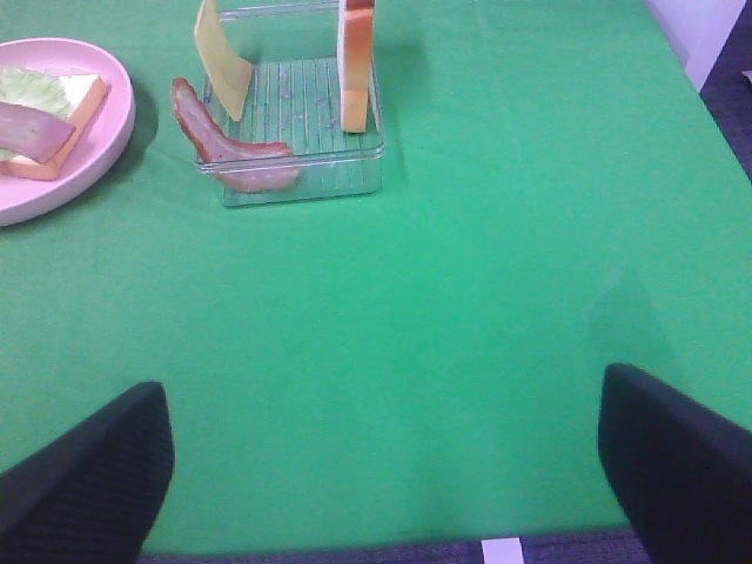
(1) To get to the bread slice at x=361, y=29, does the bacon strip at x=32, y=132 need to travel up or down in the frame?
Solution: Up
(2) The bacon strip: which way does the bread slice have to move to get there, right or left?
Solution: Left
